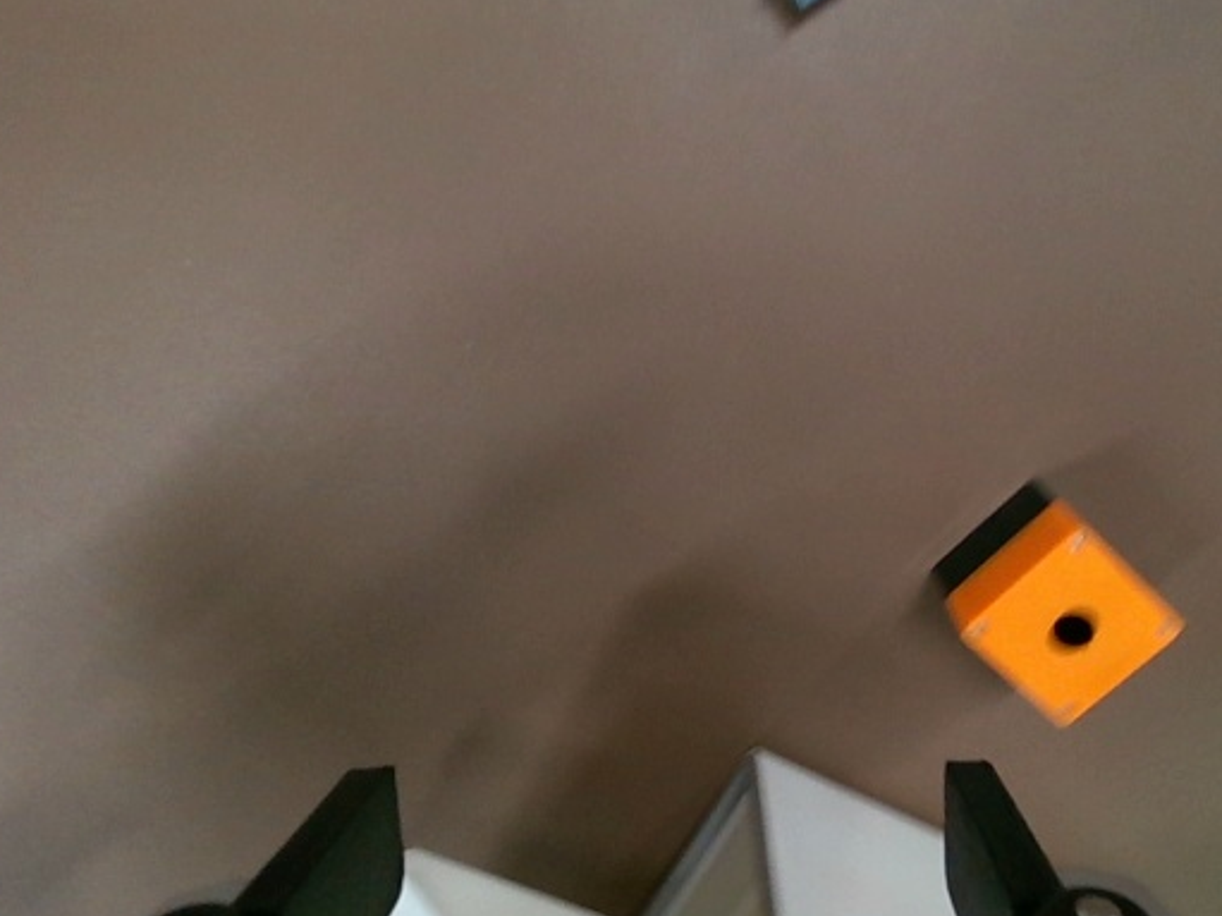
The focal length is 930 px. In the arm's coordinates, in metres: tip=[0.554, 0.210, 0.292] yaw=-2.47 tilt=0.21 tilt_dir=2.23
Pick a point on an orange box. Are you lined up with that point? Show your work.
Orange box: pixel (1046, 601)
Going straight down, the gripper lands at: (707, 371)
Gap right in the picture ≈ 0.155 m
Gap up in the picture ≈ -0.096 m
Picture right, in the arm's axes = (cos(yaw), sin(yaw)) = (cos(-2.47), sin(-2.47)) = (-0.783, -0.622)
Picture up, in the arm's axes = (-sin(yaw), cos(yaw)) = (0.622, -0.783)
Move = gap right * picture right + gap up * picture up = 0.155 * (-0.783, -0.622) + (-0.096) * (0.622, -0.783) = (-0.181, -0.021) m
New position = tip + move = (0.554, 0.210) + (-0.181, -0.021) = (0.373, 0.189) m
Distance to move = sqrt((-0.181)^2 + (-0.021)^2) = 0.182 m
Lined up (within 0.02 m)? 0.182 >= 0.02, so no
